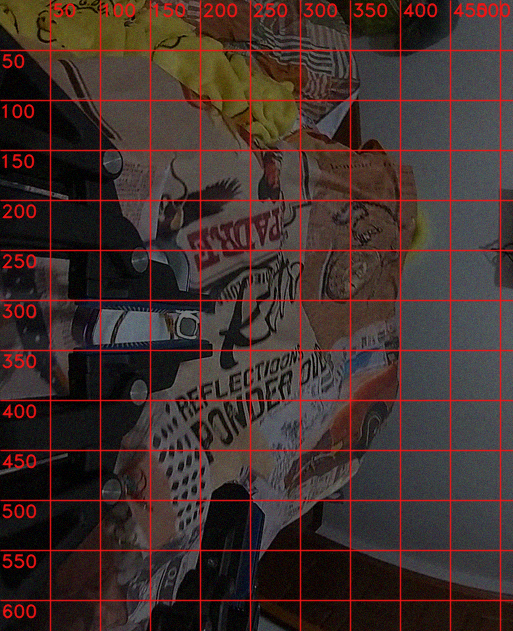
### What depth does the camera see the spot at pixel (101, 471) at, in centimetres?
The spot at pixel (101, 471) sits about 6.5 cm away.

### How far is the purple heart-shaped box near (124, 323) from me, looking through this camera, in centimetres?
Roughly 21.4 cm from the viewpoint.

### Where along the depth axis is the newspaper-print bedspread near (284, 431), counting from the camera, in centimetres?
The depth is 41.0 cm.

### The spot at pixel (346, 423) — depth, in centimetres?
Looks like 71.4 cm.

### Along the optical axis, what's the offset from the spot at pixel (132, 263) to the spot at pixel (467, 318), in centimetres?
It's 110.7 cm deeper.

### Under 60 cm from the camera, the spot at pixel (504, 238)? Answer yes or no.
no

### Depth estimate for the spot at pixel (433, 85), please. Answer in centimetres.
It's roughly 100.3 cm from the lens.

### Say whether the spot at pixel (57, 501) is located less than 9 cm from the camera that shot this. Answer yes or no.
yes

